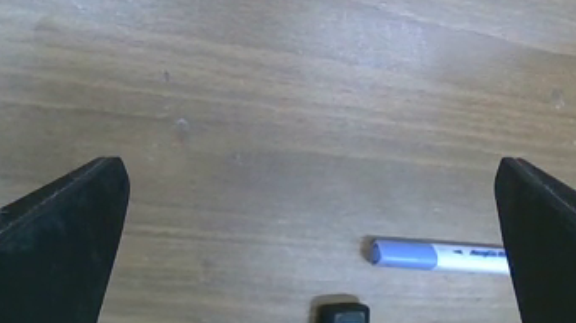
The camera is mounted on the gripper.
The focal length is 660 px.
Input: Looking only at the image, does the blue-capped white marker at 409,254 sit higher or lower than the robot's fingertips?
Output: lower
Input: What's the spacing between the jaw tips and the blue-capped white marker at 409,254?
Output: 17.5 centimetres
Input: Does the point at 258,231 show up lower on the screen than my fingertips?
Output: yes
